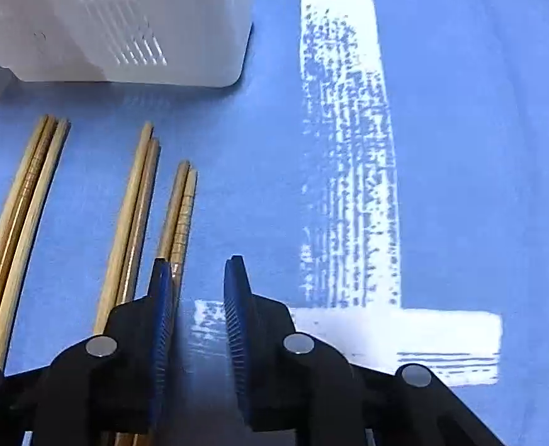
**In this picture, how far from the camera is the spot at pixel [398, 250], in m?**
Approximately 0.142 m.

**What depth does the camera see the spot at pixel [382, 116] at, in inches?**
Approximately 6.2 in.

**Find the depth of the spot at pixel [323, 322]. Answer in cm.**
Approximately 13.5 cm.

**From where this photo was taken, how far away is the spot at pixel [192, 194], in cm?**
Approximately 14.9 cm.

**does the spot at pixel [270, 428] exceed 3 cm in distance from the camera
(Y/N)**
Y.

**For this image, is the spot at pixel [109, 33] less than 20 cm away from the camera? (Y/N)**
Y.

